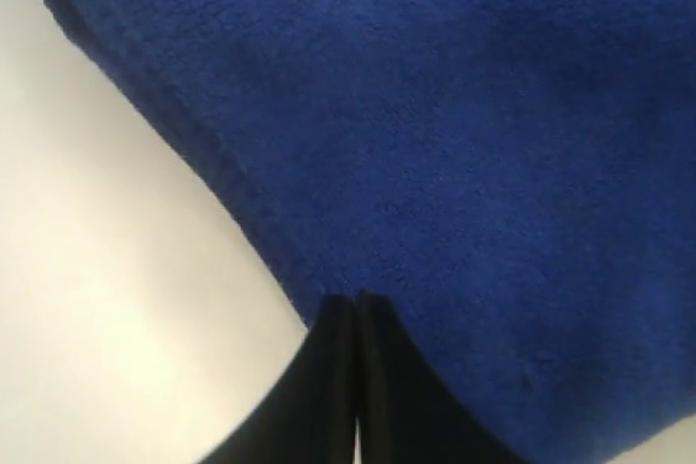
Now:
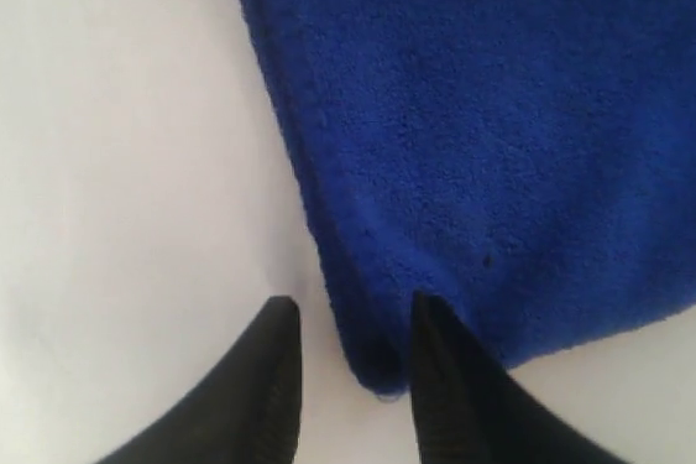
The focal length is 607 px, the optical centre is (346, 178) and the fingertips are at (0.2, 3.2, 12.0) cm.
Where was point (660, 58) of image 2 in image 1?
[638, 136]
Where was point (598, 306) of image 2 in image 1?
[654, 403]
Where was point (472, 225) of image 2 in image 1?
[496, 349]
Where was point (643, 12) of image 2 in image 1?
[602, 102]
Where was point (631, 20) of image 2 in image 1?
[592, 112]
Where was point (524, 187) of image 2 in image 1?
[538, 296]
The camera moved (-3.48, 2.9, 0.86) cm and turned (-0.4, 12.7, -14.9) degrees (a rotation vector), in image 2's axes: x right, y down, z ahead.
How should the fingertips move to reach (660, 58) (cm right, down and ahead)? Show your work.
In image 1: (638, 136)
Lens distortion: small
Corrected for the turn = (638, 136) rotated by (0.4, -12.7, 14.9) degrees = (489, 189)
Disparity in x = 489 - 660 = -171 px
Pixels from centre = 489 - 346 = 143 px
Depth = (focal length × move right - pixels from centre × move ahead) / disparity = (607 × (-3.48) - 143 × 0.86) / (-171) = (-2112.36 - 122.98) / (-171) = -2235.34 / (-171) = 13.1 cm
Right of the camera = (x - centre x) × depth / focal length = (660 - 346) × 13.1 / 607 = 6.8 cm
Down from the camera = (y - centre y) × depth / focal length = (58 - 178) × 13.1 / 607 = -2.6 cm
From the fingertips = (right, down, depth) - fingertips = (6.8, -2.6, 13.1) - (0.2, 3.2, 12.0) = (6.6, -5.8, 1.1) cm
Between the fingers? no
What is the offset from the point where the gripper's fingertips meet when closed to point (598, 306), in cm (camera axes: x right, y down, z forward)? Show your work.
In image 1: (654, 403)
Lens distortion: small
Corrected for the turn = (654, 403) rotated by (0.4, -12.7, 14.9) degrees = (440, 432)
Disparity in x = 440 - 598 = -158 px
Pixels from centre = 440 - 346 = 94 px
Depth = (focal length × move right - pixels from centre × move ahead) / disparity = (607 × (-3.48) - 94 × 0.86) / (-158) = (-2112.36 - 80.84) / (-158) = -2193.2 / (-158) = 13.9 cm
Right of the camera = (x - centre x) × depth / focal length = (598 - 346) × 13.9 / 607 = 5.8 cm
Down from the camera = (y - centre y) × depth / focal length = (306 - 178) × 13.9 / 607 = 2.9 cm
From the fingertips = (right, down, depth) - fingertips = (5.8, 2.9, 13.9) - (0.2, 3.2, 12.0) = (5.6, -0.3, 1.9) cm
Between the fingers? no
